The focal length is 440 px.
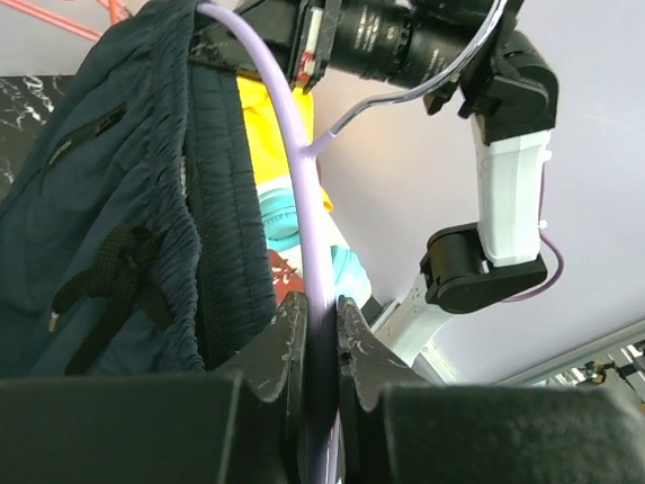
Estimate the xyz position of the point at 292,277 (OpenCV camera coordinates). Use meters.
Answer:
(-0.031, 0.036, 0.447)

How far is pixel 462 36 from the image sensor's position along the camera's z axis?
0.320 meters

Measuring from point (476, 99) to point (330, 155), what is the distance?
0.696 metres

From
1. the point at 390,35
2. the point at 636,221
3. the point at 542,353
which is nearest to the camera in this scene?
the point at 390,35

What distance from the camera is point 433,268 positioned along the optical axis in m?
0.540

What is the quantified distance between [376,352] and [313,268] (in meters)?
0.048

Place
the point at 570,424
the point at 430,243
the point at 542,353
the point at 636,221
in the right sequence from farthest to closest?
the point at 542,353 → the point at 636,221 → the point at 430,243 → the point at 570,424

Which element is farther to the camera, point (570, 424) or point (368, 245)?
point (368, 245)

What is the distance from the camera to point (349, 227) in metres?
1.058

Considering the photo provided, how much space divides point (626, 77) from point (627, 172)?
158 millimetres

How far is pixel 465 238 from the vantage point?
537mm

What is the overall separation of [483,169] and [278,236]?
0.225m

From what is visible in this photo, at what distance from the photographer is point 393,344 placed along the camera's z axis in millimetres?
641

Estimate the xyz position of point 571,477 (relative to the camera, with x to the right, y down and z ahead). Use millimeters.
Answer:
(19, 18, 33)

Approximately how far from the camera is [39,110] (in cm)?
74.8

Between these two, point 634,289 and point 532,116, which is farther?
point 634,289

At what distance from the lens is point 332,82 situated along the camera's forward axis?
3.150 ft

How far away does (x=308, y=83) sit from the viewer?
0.316m

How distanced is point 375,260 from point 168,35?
0.825 m

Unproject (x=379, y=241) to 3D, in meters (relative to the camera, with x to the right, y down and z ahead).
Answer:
(0.135, -0.001, 1.032)

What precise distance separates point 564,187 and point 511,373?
0.435 metres

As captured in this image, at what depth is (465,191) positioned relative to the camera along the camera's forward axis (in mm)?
894

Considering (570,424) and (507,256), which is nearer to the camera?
(570,424)
